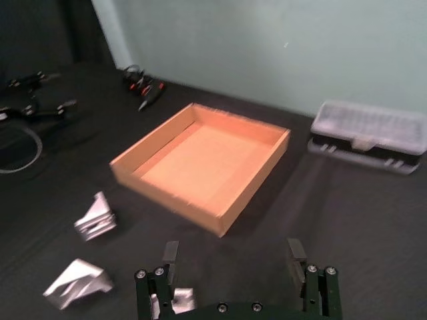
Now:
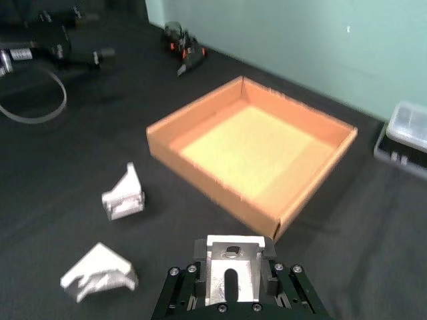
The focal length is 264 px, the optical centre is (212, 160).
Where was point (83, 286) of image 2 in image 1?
[65, 295]
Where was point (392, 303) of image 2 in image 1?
[320, 265]
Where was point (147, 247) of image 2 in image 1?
[118, 257]
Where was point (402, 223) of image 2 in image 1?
[331, 201]
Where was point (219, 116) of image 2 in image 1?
[176, 139]
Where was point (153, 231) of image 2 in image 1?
[122, 243]
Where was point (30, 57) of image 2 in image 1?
[4, 117]
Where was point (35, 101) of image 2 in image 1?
[16, 154]
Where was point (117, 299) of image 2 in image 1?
[95, 302]
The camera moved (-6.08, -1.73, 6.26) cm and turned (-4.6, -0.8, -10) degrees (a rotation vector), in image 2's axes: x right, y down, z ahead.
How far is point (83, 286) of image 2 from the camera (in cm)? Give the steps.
In image 1: (65, 295)
Lens distortion: small
Without the rotation = (65, 295) rotated by (4.6, 0.8, 10) degrees = (56, 243)
Disparity in y = 243 - 286 = -43 px
Pixels from centre = 243 - 160 = 83 px
Depth = (focal length * move down - pixels from centre * move ahead) / disparity = (264 * (-1.73) - 83 * 6.26) / (-43) = (-456.72 - 519.58) / (-43) = -976.3 / (-43) = 22.7 cm
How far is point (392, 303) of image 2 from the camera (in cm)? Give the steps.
In image 1: (320, 265)
Lens distortion: small
Without the rotation = (320, 265) rotated by (4.6, 0.8, 10) degrees = (303, 259)
Disparity in x = 303 - 392 = -89 px
Pixels from centre = 303 - 212 = 91 px
Depth = (focal length * move right - pixels from centre * move ahead) / disparity = (264 * (-6.08) - 91 * 6.26) / (-89) = (-1605.12 - 569.66) / (-89) = -2174.78 / (-89) = 24.4 cm
